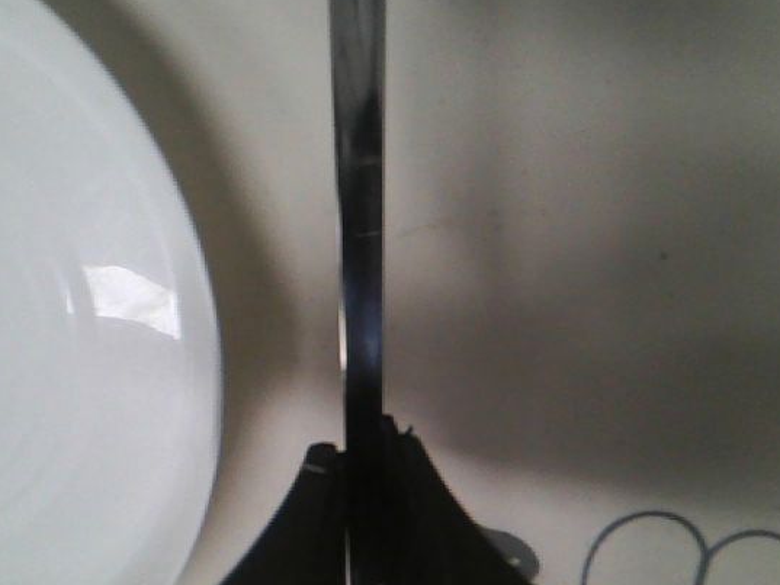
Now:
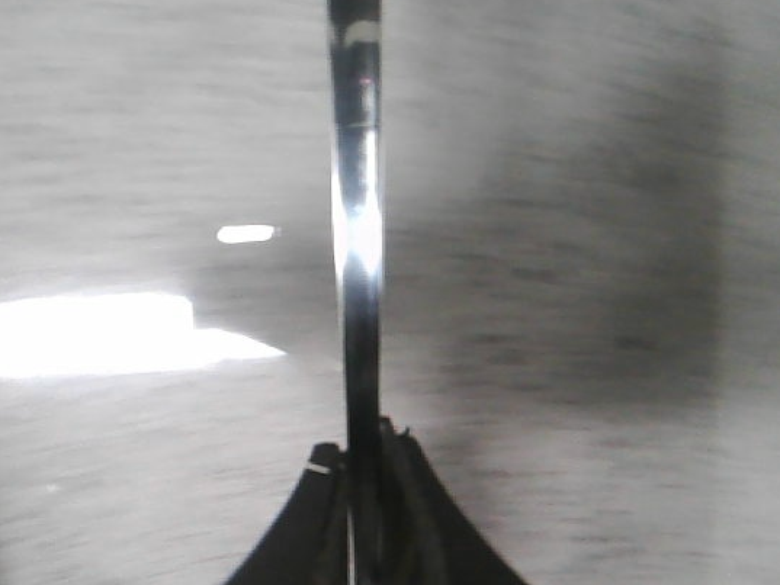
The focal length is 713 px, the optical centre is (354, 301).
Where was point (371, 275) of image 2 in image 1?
moved
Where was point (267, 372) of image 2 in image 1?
out of view
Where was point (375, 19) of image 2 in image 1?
moved
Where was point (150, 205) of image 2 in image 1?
out of view
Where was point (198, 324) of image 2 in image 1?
out of view
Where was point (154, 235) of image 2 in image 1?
out of view
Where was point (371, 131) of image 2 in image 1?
moved
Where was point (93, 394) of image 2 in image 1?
out of view
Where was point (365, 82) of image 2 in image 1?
moved
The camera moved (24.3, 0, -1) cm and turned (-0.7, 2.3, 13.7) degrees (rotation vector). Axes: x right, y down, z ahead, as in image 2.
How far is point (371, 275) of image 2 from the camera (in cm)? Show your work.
Match in image 1: it moved, so can't triangulate
Depth by eye ≈ 9.7 cm
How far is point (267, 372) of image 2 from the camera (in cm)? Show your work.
Match in image 1: out of view, so can't triangulate
Depth by eye ≈ 16.5 cm
